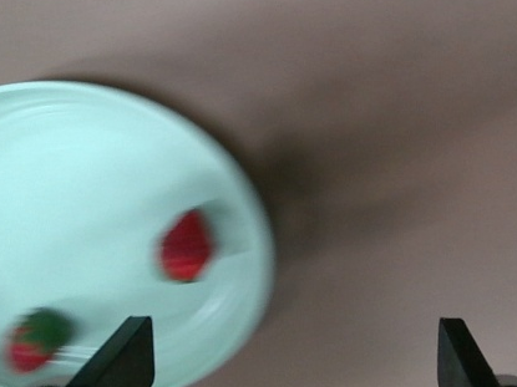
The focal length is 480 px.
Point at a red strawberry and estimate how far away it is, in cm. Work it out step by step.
Location: (187, 247)
Opposite edges: (167, 275), (205, 222)
Span in pixels = sqrt((205 - 167)**2 + (275 - 222)**2) = 65 px
Real span ~ 3.3 cm
Distance from the camera = focal length * real span / span in pixels = 480 * 3.3 / 65 = 24.4 cm
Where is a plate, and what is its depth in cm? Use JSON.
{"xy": [59, 183], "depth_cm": 25.8}
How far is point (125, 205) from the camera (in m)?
0.27
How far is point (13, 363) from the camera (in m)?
0.27
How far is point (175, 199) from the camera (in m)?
0.27
